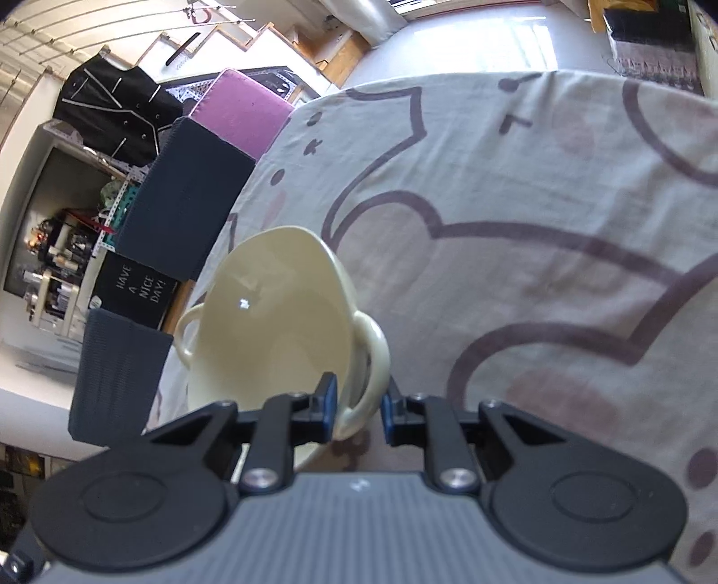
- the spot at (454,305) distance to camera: 7.2 in
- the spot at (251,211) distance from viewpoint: 14.2 in
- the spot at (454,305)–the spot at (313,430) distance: 4.8 in
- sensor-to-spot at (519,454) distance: 2.4 in
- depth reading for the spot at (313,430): 3.6 in
